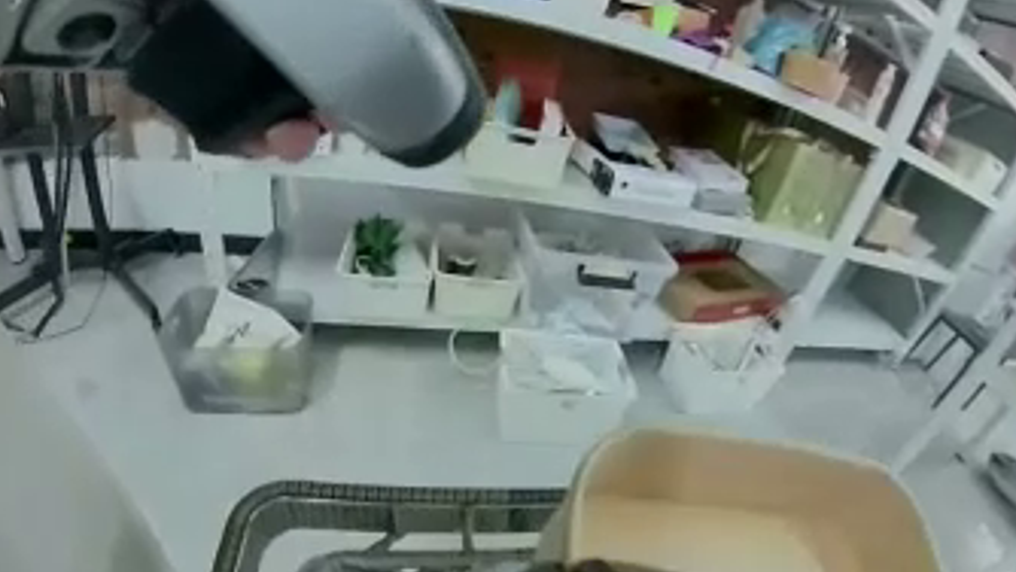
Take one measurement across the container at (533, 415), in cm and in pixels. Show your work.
Physical size ≈ 30.8 cm
Edge pixels: (561, 441), (569, 335)
Apparent size = √((569 - 561)² + (441 - 335)²) = 106 px
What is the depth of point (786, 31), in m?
1.085
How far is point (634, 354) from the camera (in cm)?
172.5
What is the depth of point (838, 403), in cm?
177.5
